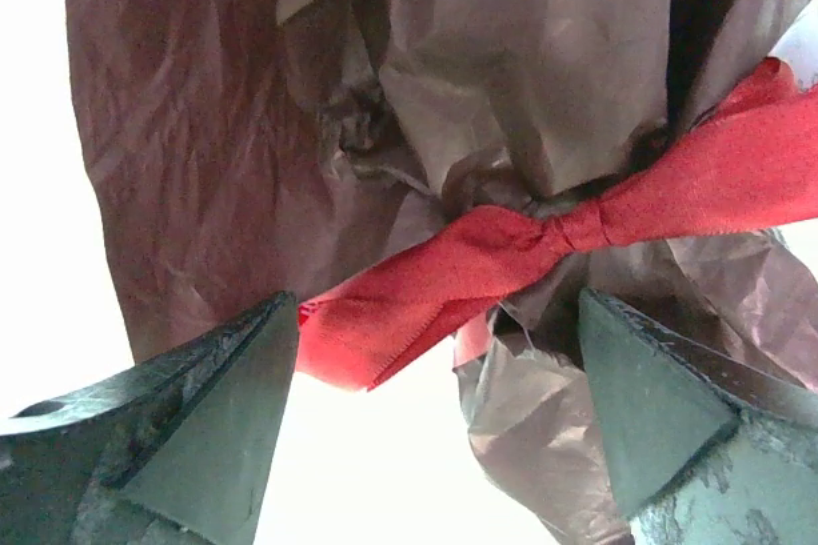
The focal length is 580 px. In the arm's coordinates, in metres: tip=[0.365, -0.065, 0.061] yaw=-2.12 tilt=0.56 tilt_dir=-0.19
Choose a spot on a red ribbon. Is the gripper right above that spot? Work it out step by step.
Red ribbon: pixel (794, 155)
Where the gripper would land: (437, 302)
Gap right in the picture: about 0.074 m
Gap up in the picture: about 0.043 m
Picture right, in the arm's axes = (cos(yaw), sin(yaw)) = (cos(-2.12), sin(-2.12)) = (-0.522, -0.853)
Picture up, in the arm's axes = (-sin(yaw), cos(yaw)) = (0.853, -0.522)
Move = gap right * picture right + gap up * picture up = 0.074 * (-0.522, -0.853) + 0.043 * (0.853, -0.522) = (-0.002, -0.086) m
Goal = tip + move = (0.365, -0.065) + (-0.002, -0.086) = (0.363, -0.151) m
Distance to move = sqrt((-0.002)^2 + (-0.086)^2) = 0.086 m
Lined up (within 0.02 m)? 0.086 >= 0.02, so no
